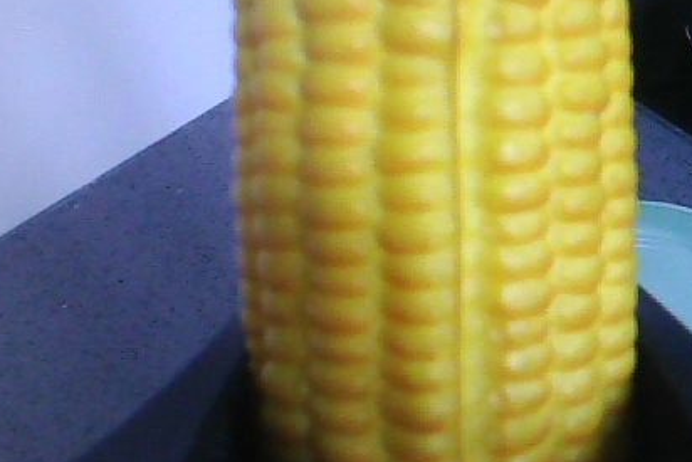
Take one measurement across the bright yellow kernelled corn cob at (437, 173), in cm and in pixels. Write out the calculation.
Physical size ≈ 4.6 cm
Edges: (239, 173), (634, 173)
Size in the image = 634 - 239 = 395 px
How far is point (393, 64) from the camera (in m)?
0.084
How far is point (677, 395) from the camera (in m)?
0.087
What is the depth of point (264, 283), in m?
0.092
